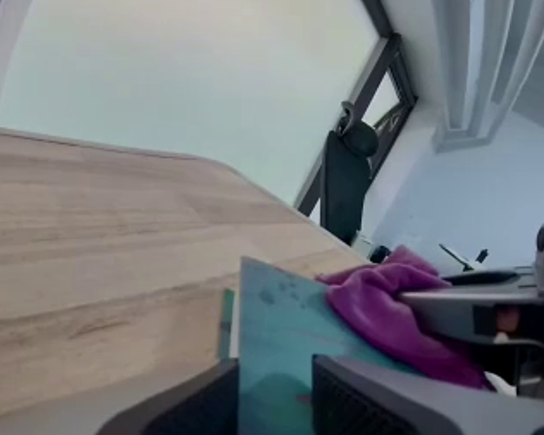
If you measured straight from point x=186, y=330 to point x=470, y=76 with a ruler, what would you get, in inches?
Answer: 97.3 in
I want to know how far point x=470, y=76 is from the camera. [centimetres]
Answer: 161.4 cm
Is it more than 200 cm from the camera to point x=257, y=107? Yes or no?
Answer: No
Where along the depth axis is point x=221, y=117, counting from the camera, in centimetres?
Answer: 95.4 cm
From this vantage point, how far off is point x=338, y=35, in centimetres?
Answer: 115.1 cm
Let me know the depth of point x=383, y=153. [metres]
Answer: 2.246 m
